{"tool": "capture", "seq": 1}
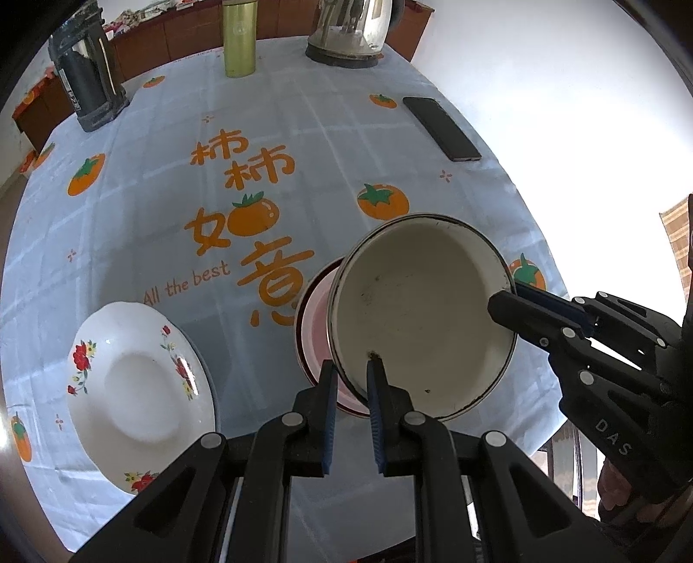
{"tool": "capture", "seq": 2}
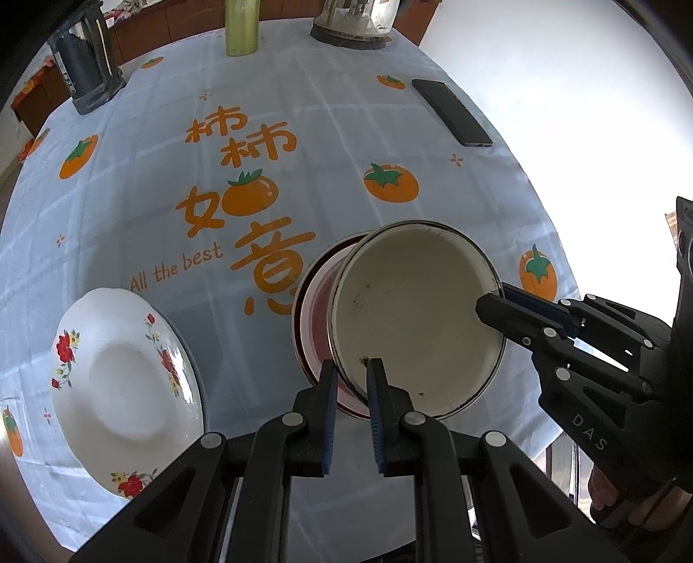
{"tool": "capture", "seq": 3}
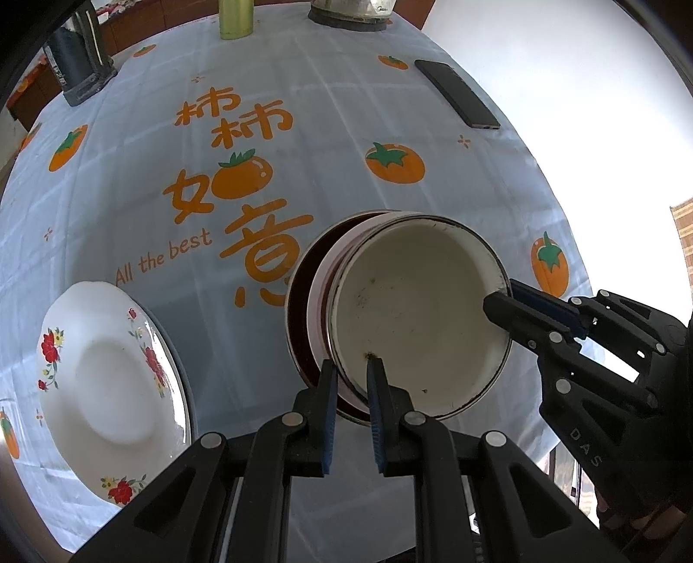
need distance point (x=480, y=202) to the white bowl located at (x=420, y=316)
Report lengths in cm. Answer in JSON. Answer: {"value_cm": 17.4}
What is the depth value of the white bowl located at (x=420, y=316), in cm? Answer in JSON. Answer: {"value_cm": 16.6}
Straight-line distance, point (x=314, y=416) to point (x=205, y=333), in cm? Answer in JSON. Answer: {"value_cm": 13.7}
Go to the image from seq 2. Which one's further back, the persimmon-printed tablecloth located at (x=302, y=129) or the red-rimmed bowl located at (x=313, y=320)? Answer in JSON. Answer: {"value": "persimmon-printed tablecloth"}
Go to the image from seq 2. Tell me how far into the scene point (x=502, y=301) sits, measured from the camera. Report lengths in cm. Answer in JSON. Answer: {"value_cm": 12.9}
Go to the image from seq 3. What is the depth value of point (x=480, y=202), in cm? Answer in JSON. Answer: {"value_cm": 25.2}
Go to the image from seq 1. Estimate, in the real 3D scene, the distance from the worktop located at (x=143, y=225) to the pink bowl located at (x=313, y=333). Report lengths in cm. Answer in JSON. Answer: {"value_cm": 24.8}
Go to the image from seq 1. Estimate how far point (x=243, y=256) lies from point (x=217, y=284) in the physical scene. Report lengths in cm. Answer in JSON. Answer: {"value_cm": 3.8}
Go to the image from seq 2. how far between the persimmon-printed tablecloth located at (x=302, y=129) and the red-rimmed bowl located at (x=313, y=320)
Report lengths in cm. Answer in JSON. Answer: {"value_cm": 23.8}
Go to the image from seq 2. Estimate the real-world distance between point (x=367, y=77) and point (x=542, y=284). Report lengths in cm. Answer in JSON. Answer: {"value_cm": 40.5}
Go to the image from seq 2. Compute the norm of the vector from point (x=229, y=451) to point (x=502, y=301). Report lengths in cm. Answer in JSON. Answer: {"value_cm": 14.3}
